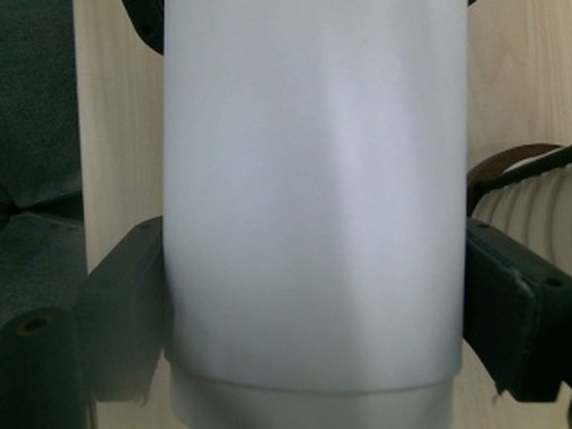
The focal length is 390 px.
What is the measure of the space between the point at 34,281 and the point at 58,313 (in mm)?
267

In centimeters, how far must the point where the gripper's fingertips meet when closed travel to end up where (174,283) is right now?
4.6

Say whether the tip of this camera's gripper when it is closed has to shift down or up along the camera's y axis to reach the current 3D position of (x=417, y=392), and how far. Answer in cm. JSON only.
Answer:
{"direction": "down", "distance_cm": 2.6}

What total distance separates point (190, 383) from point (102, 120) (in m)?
0.185

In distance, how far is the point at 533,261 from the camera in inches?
2.95

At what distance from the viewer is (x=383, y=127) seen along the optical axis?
0.065 meters

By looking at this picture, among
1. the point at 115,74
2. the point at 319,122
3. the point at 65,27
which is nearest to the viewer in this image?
the point at 319,122

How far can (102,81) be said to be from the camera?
0.711 feet

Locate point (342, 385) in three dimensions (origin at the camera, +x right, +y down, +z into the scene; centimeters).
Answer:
(1.0, 2.9, 6.6)

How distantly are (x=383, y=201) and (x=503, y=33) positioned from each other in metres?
0.226

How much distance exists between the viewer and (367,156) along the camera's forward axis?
0.065m

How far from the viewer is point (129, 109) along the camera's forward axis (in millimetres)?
217

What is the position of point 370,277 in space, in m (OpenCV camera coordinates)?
(0.014, 0.011, 0.066)

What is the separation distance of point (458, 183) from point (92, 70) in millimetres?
216

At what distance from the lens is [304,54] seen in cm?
6.3

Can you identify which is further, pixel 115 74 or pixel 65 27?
pixel 65 27

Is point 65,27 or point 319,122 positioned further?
point 65,27

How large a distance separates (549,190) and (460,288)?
0.111 m

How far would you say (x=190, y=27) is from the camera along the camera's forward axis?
0.067 metres

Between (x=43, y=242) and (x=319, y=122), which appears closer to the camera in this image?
(x=319, y=122)

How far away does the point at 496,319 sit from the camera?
3.00 inches

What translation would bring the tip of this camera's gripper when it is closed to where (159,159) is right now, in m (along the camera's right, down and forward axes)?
(-0.076, -0.037, 0.103)

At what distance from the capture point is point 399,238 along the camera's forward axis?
6.7cm

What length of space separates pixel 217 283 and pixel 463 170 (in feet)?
0.170

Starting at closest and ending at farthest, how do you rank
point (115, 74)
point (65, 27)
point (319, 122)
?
1. point (319, 122)
2. point (115, 74)
3. point (65, 27)

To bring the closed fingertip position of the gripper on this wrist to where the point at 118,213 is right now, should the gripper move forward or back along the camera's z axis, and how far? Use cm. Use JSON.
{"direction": "forward", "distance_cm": 10.0}

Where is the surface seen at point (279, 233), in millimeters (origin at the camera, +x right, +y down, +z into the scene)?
(-1, 3, 65)
